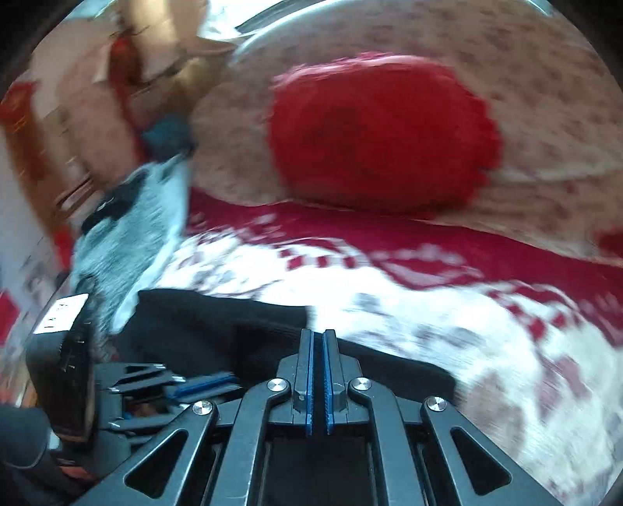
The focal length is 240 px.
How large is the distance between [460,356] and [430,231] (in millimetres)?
179

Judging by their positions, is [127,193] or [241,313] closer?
[241,313]

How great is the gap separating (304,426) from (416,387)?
0.330ft

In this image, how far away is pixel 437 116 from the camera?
250 millimetres

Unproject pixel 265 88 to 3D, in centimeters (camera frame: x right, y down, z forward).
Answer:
(-13.5, -52.8, 51.7)

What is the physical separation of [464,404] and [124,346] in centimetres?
40.5

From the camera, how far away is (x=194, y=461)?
0.044 m

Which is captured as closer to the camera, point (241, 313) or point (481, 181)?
point (241, 313)

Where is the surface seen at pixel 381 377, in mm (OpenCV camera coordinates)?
(45, 68, 146)

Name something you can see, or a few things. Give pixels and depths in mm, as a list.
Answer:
- pants (219, 330): 218 mm

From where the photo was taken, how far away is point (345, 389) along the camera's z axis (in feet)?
0.266

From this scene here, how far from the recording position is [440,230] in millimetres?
279

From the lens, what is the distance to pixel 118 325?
1.089 feet

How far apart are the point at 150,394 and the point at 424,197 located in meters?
0.422

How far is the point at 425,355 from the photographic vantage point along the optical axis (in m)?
0.167

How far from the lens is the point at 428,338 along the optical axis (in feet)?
0.576

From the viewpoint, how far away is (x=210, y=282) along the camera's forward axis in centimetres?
32.2

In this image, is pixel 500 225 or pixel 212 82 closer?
pixel 500 225
